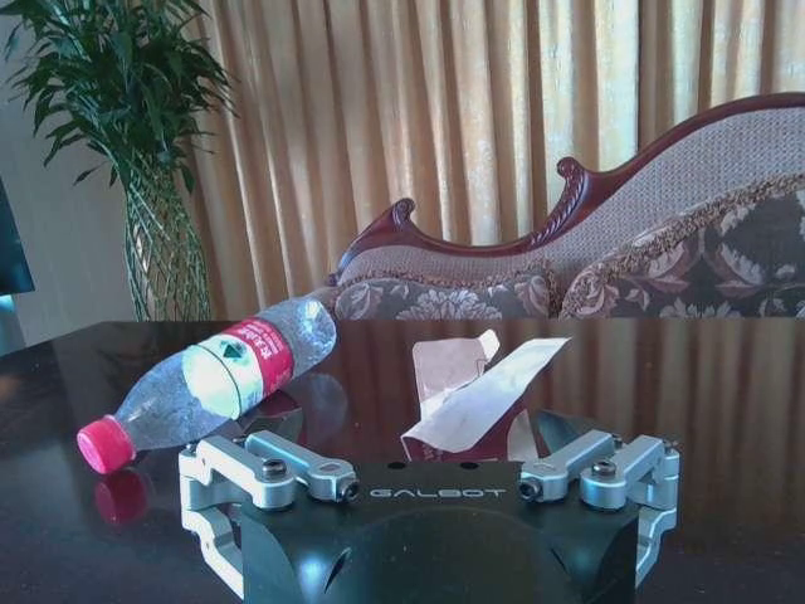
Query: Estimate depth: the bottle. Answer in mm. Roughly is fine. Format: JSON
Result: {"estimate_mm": 344}
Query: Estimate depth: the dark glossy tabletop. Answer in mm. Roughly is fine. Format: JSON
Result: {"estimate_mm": 345}
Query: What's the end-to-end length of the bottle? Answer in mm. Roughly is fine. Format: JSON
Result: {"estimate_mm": 206}
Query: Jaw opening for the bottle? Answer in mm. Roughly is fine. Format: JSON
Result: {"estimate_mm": 61}
